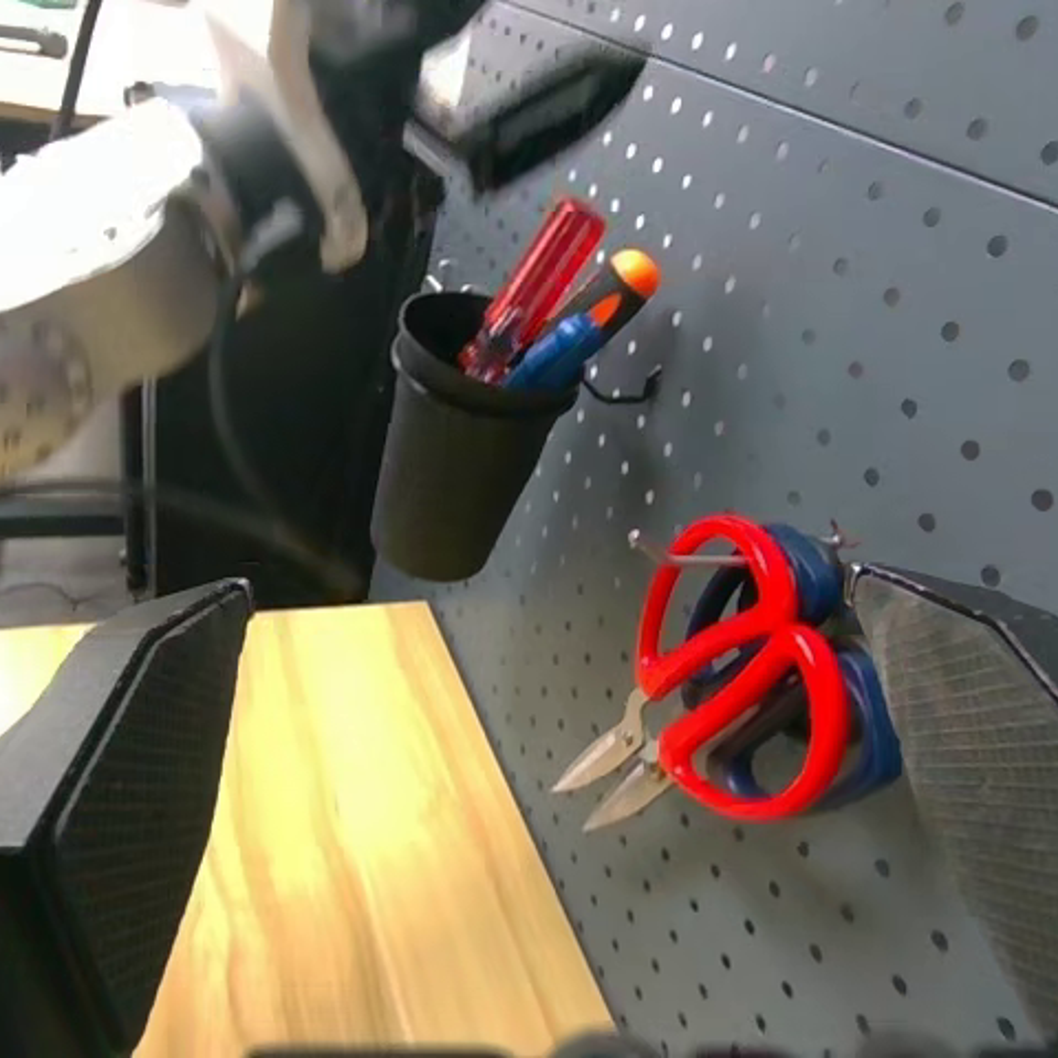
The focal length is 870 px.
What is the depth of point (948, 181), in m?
0.23
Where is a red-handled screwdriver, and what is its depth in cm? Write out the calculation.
Location: (532, 281)
Opposite edges: (511, 278), (556, 307)
Apparent size = √((556 - 511)² + (307 - 278)²) = 54 px
Physical size ≈ 2.0 cm
Depth = focal length × physical size / apparent size = 870 × 2.0 / 54 = 32.2 cm
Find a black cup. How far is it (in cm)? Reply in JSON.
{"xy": [461, 439], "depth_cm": 34.4}
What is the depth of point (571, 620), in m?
0.44
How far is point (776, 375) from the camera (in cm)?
29.5
